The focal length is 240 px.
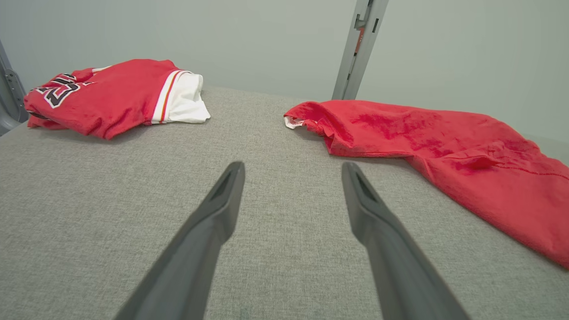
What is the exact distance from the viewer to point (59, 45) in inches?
25.13

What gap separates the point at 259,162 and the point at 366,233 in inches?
7.77

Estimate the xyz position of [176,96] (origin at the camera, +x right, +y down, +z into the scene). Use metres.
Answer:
(-0.146, -0.086, 0.323)

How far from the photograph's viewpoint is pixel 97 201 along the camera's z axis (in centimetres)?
20.4

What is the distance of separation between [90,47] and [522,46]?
1237mm

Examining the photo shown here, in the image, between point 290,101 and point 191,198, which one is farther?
point 290,101

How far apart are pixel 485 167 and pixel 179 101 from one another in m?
0.395

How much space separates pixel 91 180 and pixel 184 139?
99 mm

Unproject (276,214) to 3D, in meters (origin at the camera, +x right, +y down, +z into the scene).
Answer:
(-0.007, 0.049, 0.217)

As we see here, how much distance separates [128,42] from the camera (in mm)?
644

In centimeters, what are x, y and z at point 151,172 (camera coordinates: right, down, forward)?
(-13.1, 1.2, 23.6)

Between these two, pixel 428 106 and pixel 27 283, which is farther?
pixel 428 106

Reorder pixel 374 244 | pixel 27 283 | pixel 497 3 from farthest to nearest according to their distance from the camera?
pixel 497 3
pixel 27 283
pixel 374 244

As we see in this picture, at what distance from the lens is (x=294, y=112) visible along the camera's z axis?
0.333 meters

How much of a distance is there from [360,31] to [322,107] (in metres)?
0.466

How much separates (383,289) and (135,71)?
0.396 m

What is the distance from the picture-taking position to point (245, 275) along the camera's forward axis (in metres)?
0.175

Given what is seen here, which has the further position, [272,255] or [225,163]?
[225,163]

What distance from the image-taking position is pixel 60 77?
0.311m

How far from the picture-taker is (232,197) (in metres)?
0.086

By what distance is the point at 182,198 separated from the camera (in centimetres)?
21.7

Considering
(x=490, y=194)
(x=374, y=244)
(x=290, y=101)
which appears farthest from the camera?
(x=290, y=101)

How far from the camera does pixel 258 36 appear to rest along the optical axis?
646 mm
